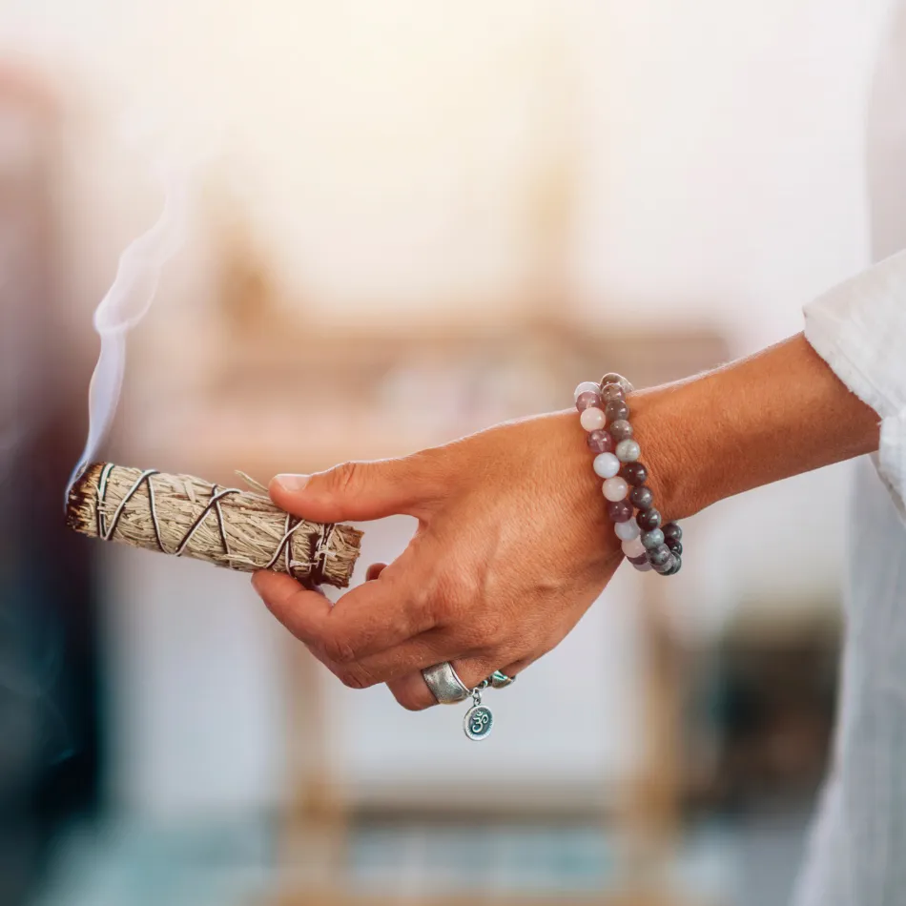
Prompt: Longest dimension, the white sage smudge stick near <209, 523> vs the beaded bracelet near <634, 474>: which is greater? Answer in a sentence.
Response: The white sage smudge stick is bigger in reality.

Prompt: 0.04 m of clearance, enough for the white sage smudge stick near <209, 523>?
Response: Yes

Prompt: Measure the beaded bracelet near <634, 474> to the white sage smudge stick near <209, 523>, straight line. In metres, please. No need to be exact. Answer in a sentence.
Response: It's about 0.15 m.

